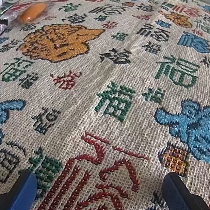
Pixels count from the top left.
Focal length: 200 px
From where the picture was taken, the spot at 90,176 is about 0.119 meters away.
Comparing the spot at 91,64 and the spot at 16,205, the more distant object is the spot at 91,64.
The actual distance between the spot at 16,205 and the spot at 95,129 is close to 0.079 meters.
